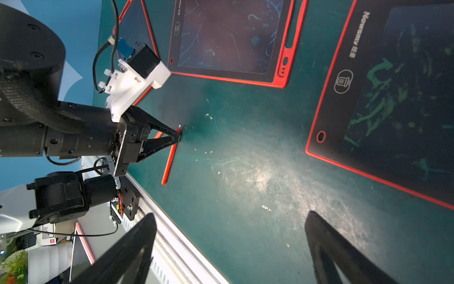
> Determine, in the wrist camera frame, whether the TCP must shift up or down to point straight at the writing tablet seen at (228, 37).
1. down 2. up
2
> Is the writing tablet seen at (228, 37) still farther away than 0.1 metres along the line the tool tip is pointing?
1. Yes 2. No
1
